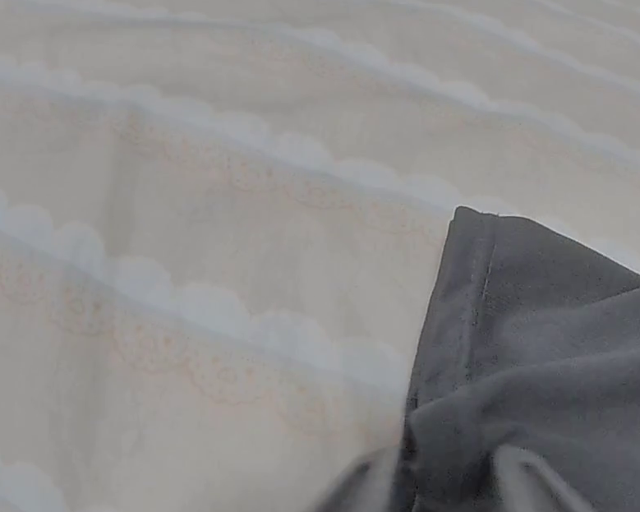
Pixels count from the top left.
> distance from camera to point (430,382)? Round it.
0.12 metres
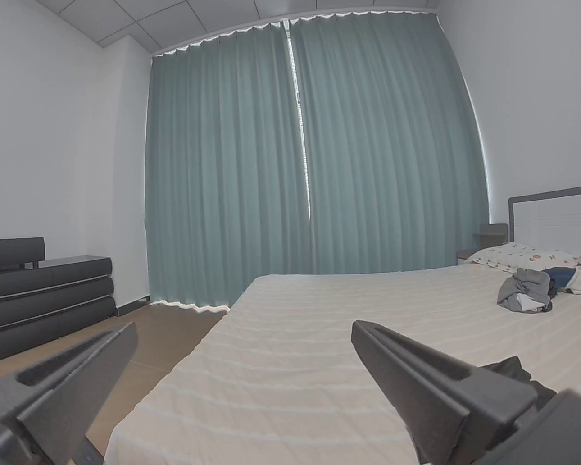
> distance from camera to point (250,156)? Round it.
2.01 metres
